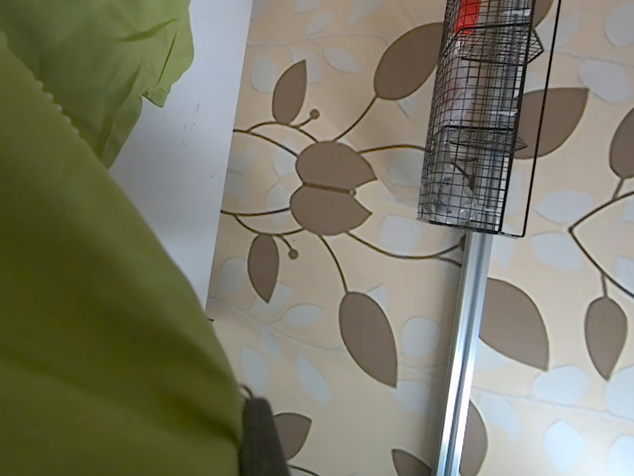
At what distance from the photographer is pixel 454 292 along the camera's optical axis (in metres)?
0.757

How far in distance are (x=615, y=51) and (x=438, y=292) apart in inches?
16.96

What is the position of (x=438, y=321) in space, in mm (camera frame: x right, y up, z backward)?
(185, -119, -763)

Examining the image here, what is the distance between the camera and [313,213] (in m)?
0.766

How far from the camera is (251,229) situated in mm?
775

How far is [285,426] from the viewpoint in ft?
2.610

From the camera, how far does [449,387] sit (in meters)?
0.750

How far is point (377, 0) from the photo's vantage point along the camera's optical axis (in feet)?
2.396

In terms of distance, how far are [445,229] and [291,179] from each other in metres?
0.262

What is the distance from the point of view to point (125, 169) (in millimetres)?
375

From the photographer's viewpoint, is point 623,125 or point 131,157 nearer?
point 131,157

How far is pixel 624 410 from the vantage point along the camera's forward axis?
0.750 meters

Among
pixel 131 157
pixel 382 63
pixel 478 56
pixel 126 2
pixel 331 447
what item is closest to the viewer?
pixel 126 2

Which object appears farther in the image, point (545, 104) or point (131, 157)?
point (545, 104)

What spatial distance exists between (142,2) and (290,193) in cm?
48.8

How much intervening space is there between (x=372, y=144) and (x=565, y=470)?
0.537 meters

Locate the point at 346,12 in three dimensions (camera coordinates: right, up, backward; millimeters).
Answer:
(49, 372, -735)

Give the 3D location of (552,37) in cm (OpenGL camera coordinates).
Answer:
(35.7, 29.6, -71.1)

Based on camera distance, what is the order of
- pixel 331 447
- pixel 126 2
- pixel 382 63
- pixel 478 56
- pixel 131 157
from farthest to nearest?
pixel 331 447 > pixel 382 63 > pixel 478 56 > pixel 131 157 > pixel 126 2

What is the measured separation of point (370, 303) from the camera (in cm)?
76.9

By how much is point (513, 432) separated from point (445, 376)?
11.6 centimetres

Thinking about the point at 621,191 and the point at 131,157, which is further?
the point at 621,191

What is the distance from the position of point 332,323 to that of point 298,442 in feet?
0.662
